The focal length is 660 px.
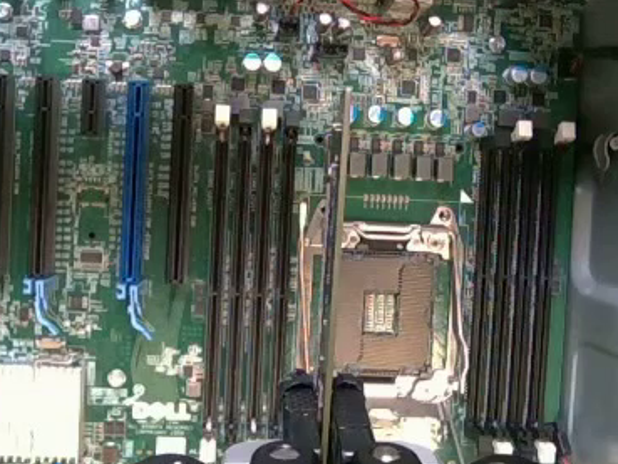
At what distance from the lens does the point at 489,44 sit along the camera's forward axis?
31.3cm

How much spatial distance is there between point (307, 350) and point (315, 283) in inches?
1.23

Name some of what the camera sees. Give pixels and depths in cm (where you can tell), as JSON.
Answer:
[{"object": "ram", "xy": [330, 258]}, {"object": "empty processor socket", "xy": [391, 310], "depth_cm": 31.2}]

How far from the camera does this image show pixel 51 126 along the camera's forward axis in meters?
0.282

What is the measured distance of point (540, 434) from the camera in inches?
12.45

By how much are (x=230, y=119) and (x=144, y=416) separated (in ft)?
0.465

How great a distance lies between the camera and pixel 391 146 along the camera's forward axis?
0.309m

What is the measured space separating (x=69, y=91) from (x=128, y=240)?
0.073 m

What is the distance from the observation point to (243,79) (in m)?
0.300

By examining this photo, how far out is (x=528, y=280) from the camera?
1.046 feet

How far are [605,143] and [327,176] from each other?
0.124 metres

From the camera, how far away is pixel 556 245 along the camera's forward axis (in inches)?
12.64

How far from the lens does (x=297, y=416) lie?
0.446ft

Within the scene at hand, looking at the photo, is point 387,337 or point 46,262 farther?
point 387,337

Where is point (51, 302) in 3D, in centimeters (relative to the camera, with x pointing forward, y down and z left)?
(29.4, 3.2, 11.7)

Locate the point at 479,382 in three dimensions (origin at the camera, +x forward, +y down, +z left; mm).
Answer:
(318, 71, -80)

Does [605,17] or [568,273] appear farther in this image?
[568,273]
